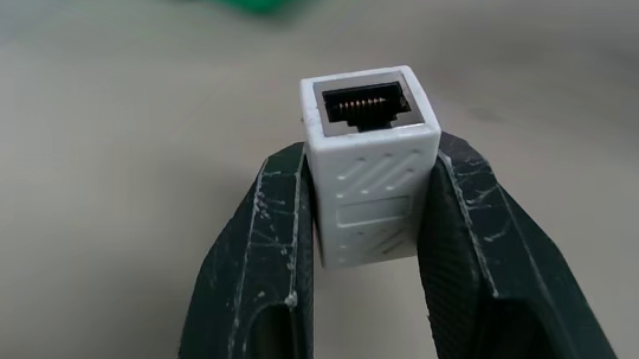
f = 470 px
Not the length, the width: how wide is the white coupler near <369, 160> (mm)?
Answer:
About 21 millimeters.
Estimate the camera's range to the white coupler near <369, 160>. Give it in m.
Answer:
I'd say 0.076 meters.
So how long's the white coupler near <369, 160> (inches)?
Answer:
That's around 1.4 inches.
